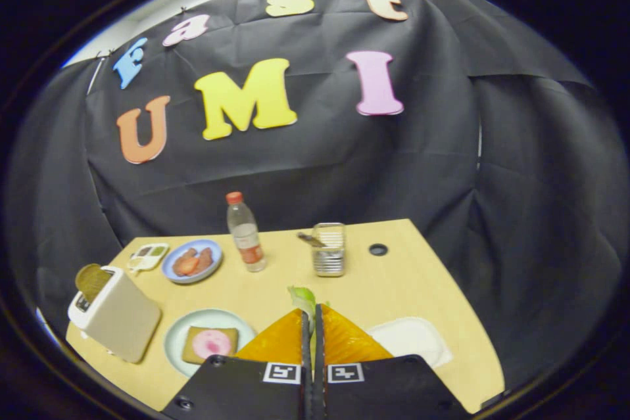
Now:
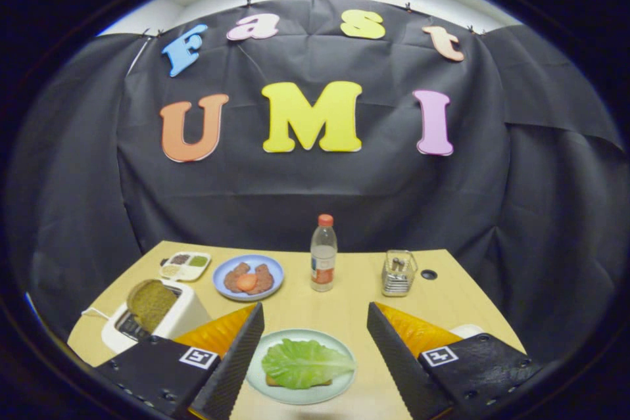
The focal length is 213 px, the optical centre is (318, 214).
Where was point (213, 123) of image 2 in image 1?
[159, 123]
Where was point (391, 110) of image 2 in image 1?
[325, 76]
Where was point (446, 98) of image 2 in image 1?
[387, 56]
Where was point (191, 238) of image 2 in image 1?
[160, 232]
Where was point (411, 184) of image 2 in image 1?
[359, 150]
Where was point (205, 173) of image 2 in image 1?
[160, 170]
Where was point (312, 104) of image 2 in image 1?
[241, 86]
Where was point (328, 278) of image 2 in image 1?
[254, 257]
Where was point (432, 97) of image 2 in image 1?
[369, 57]
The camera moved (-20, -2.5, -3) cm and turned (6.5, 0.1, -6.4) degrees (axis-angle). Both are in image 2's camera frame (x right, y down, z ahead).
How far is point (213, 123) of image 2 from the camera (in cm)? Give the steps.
Same point in image 1: (159, 123)
Lens distortion: too large to triangulate
Depth ≈ 69.4 cm
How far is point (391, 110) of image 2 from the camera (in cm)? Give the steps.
Same point in image 1: (325, 76)
Lens distortion: too large to triangulate
Depth ≈ 67.6 cm
